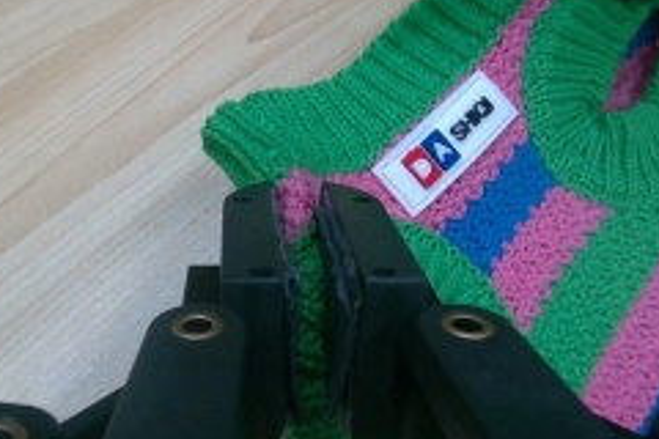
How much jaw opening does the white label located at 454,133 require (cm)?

Roughly 1.4 cm

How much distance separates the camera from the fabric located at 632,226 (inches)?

Roughly 5.3 in

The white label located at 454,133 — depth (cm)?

Roughly 13.0 cm

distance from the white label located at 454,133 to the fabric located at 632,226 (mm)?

Roughly 48 mm

